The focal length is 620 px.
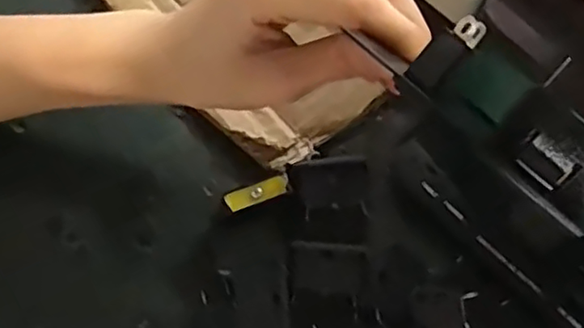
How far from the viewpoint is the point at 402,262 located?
287 mm

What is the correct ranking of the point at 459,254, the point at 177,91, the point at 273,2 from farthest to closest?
the point at 459,254, the point at 177,91, the point at 273,2

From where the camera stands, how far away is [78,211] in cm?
30.8

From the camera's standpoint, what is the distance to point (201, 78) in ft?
0.806

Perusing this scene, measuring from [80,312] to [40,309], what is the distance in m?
0.019

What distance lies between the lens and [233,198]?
0.283m

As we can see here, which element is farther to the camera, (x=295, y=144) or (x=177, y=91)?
(x=295, y=144)

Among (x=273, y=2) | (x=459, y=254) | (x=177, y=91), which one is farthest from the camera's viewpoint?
(x=459, y=254)

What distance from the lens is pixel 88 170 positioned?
315 mm

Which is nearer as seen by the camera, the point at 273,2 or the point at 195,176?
the point at 273,2

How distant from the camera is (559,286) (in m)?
0.283

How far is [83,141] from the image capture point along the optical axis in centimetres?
32.0

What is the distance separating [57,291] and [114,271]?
1.07 inches

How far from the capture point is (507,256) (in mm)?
289

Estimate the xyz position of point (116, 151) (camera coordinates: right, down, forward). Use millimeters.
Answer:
(-90, -6, 319)

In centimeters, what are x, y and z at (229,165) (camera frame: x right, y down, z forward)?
(-3.2, 0.1, 31.4)

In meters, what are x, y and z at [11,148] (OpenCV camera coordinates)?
(-0.140, -0.008, 0.315)

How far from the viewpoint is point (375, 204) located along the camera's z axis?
29.8 centimetres

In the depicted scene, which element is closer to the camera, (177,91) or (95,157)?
(177,91)

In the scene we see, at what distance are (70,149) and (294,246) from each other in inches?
4.94

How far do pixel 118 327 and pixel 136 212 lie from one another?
5.7 cm

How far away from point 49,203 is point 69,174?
0.017 metres

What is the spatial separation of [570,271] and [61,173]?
0.827ft
